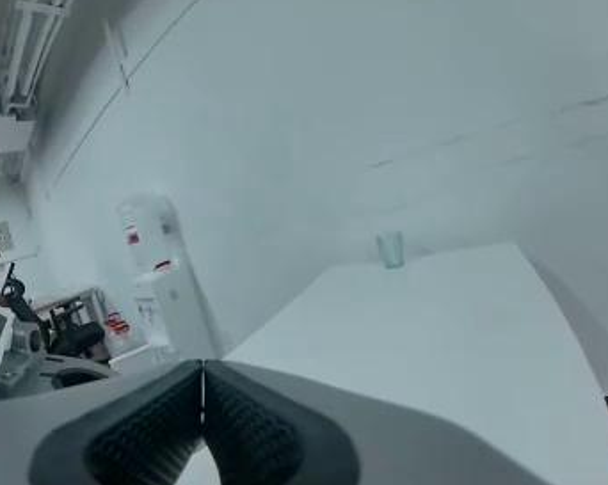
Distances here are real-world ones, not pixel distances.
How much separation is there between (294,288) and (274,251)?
0.181m

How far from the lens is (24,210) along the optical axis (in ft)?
8.604

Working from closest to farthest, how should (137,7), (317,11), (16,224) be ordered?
(317,11)
(137,7)
(16,224)

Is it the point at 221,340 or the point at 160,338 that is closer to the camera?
the point at 160,338

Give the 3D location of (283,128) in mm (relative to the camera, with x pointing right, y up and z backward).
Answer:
(-61, 435, -992)

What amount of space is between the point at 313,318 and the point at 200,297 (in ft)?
3.314

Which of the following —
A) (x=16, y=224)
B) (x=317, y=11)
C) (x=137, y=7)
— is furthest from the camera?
(x=16, y=224)

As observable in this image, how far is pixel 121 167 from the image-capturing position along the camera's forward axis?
1.434m

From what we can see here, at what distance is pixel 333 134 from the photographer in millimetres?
936

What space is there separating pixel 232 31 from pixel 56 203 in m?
2.725

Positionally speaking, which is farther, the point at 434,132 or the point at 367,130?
the point at 367,130

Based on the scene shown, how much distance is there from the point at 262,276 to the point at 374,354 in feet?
2.702

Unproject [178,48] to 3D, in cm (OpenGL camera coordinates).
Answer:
(-55.2, 96.7, -102.6)

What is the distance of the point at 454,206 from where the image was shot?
85.5 cm

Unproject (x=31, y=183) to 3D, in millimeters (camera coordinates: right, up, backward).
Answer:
(-3629, 771, -2342)

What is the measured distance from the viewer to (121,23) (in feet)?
3.574

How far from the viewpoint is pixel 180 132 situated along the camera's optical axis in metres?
1.170

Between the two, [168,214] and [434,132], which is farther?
[168,214]

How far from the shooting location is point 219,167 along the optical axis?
3.767ft

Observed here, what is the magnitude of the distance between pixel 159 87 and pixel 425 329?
4.943 feet

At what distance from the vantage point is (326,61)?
85.8cm

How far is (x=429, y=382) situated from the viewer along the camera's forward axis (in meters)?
0.368

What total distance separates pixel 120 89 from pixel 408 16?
1592 millimetres
